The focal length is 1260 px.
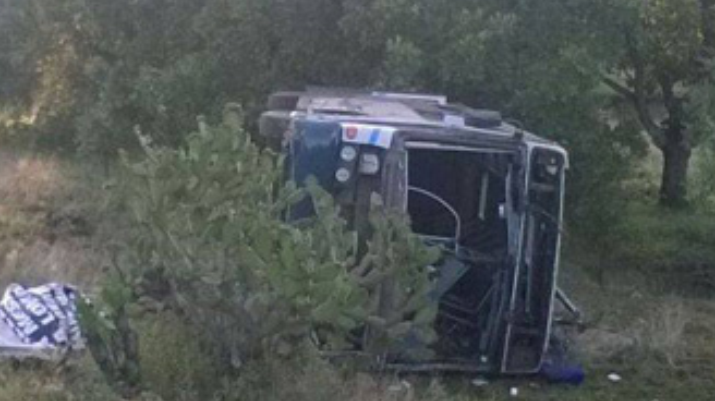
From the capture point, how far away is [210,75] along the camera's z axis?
52.2 feet

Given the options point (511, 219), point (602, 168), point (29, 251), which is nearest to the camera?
point (511, 219)

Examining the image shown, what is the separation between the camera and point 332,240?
7421mm

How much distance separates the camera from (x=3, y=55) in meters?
21.8

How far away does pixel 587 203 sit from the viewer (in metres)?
15.9

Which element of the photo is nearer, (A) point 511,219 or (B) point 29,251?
(A) point 511,219

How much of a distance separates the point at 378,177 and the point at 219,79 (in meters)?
7.44

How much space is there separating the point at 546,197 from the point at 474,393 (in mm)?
1550

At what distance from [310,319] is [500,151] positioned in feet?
8.99

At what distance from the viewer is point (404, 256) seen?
802cm

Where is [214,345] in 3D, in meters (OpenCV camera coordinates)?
(-0.84, 0.85, 7.40)

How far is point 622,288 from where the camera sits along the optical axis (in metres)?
15.1

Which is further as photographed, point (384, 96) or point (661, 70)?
point (661, 70)

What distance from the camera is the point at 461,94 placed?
582 inches

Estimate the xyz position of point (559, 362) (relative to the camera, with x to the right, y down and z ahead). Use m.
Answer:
(1.58, 1.28, 10.17)

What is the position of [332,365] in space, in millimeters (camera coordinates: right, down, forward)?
(-163, 1052, 8113)

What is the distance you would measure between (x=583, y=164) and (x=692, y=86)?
13.8 ft

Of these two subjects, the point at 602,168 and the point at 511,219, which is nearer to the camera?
the point at 511,219

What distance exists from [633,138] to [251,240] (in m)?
11.2

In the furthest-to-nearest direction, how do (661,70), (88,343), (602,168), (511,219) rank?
1. (661,70)
2. (602,168)
3. (511,219)
4. (88,343)

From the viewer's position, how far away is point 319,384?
7233 mm

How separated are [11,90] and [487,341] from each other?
593 inches

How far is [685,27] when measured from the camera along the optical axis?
63.1ft
